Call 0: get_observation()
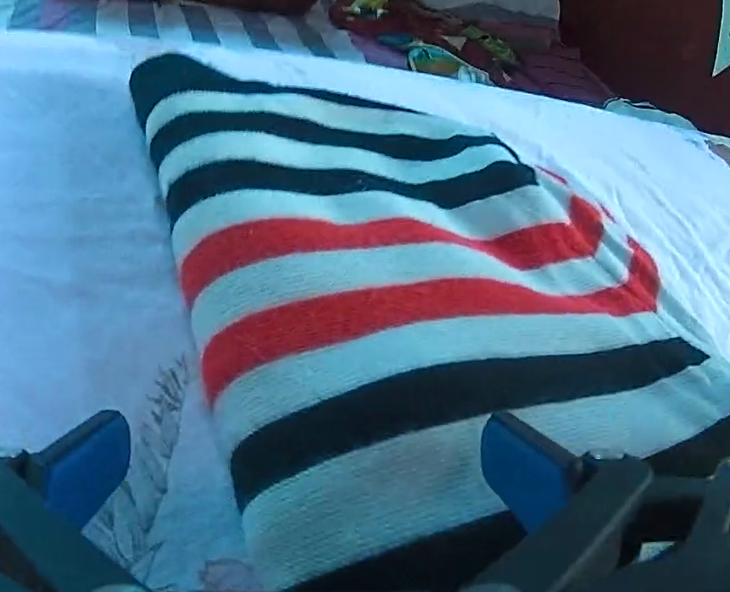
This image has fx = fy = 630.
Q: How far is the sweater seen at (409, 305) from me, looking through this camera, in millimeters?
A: Around 197 millimetres
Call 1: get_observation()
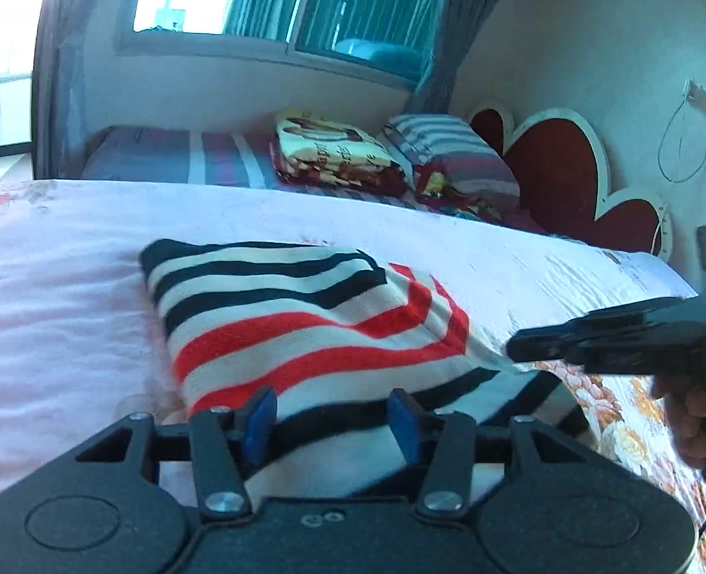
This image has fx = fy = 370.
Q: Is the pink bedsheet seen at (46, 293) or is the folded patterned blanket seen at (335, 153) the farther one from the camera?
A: The folded patterned blanket
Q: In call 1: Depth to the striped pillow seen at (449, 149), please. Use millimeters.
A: Around 1501 millimetres
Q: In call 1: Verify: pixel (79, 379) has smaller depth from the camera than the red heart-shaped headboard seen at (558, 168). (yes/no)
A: Yes
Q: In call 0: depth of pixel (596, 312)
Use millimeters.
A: Around 236 millimetres
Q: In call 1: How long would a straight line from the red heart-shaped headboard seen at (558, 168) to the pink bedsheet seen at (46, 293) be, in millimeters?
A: Around 1906 millimetres
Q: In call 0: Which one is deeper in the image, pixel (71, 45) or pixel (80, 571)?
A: Pixel (71, 45)
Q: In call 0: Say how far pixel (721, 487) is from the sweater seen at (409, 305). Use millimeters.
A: Around 123 millimetres
